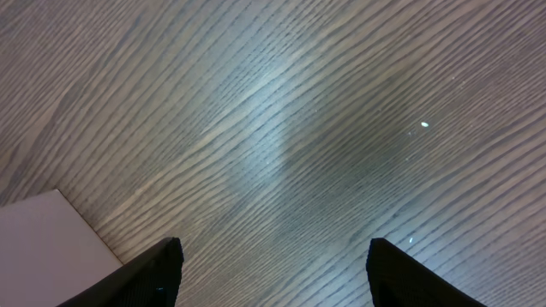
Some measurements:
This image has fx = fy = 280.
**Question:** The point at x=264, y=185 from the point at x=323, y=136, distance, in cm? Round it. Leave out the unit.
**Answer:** 7

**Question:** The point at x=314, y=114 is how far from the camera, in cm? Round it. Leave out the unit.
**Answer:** 25

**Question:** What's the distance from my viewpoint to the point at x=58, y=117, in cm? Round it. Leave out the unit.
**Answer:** 28

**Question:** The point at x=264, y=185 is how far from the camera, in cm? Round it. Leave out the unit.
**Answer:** 27

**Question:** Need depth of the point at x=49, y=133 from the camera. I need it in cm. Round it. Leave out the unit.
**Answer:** 28

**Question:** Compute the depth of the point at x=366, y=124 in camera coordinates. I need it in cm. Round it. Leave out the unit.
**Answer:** 25

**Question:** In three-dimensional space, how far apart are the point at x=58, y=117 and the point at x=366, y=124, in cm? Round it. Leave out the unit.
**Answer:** 30

